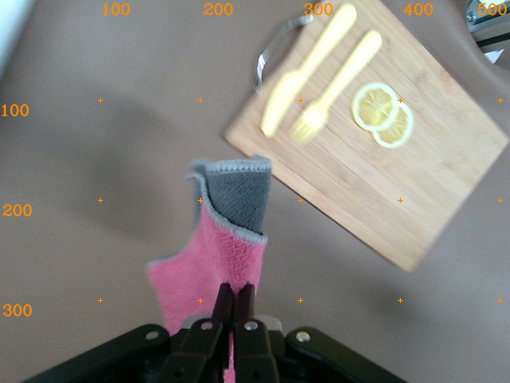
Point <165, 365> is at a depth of 0.089 m.
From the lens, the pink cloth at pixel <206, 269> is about 0.177 m away.
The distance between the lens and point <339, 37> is 0.360 m.
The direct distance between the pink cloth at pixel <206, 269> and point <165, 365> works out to 0.088 m.
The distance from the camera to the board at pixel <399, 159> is 0.417 m.
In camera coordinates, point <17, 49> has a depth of 0.317 m.
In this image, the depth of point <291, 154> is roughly 0.383 m.
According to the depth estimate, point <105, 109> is 0.343 m from the camera.
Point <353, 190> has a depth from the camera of 0.412 m.
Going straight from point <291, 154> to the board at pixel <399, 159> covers 0.152 m.
